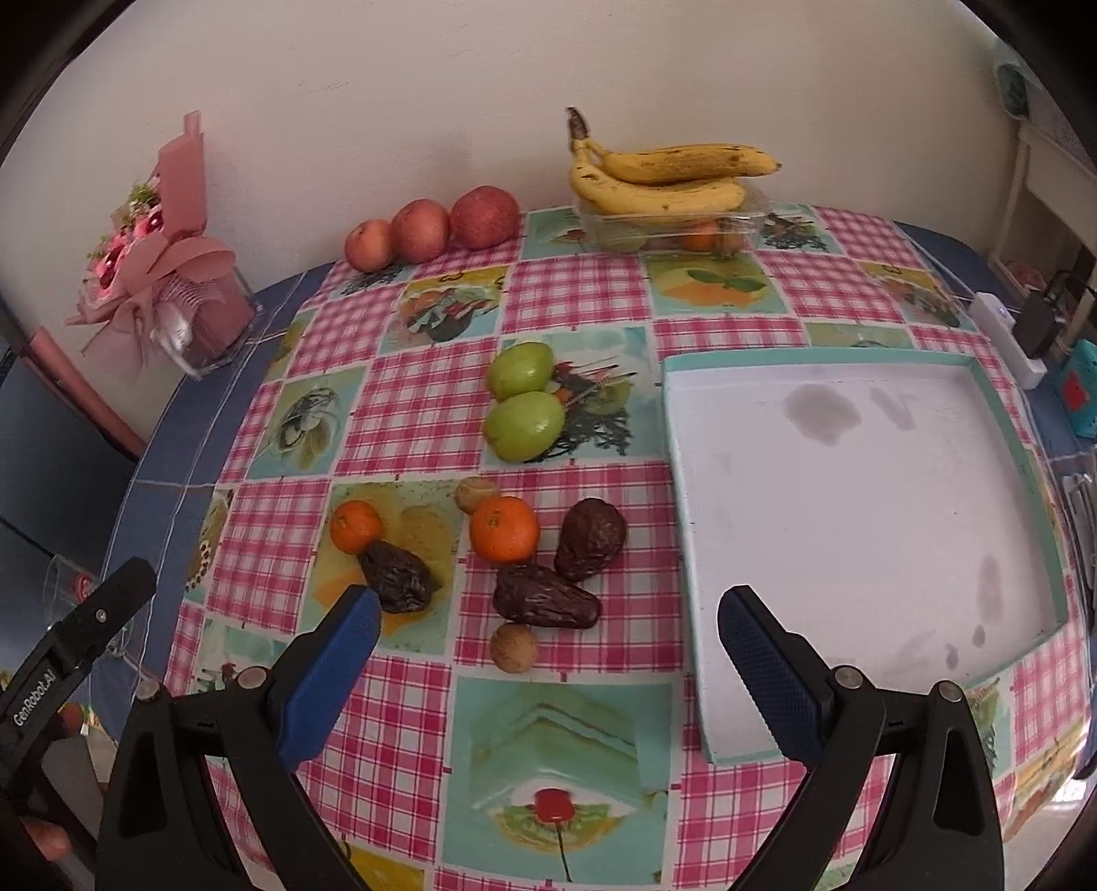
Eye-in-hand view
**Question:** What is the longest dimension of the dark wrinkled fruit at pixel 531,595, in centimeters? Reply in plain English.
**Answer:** The real-world length of the dark wrinkled fruit at pixel 531,595 comes to approximately 5.3cm.

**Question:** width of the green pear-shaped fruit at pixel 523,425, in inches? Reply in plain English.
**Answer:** The width of the green pear-shaped fruit at pixel 523,425 is 1.9in.

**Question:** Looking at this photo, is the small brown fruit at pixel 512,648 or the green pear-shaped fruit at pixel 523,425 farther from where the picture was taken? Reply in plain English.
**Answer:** Comparing how far the small brown fruit at pixel 512,648 and the green pear-shaped fruit at pixel 523,425 are from the camera, the farther is the green pear-shaped fruit.

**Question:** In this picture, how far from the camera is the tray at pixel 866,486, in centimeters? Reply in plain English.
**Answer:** The distance between the lens and the tray at pixel 866,486 is 20.7cm.

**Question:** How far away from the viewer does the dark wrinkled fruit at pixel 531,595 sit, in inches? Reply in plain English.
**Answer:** The range from the camera to the dark wrinkled fruit at pixel 531,595 is 7.6in.

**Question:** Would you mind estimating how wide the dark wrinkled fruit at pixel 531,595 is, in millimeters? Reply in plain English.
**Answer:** The dark wrinkled fruit at pixel 531,595 is roughly 28mm across.

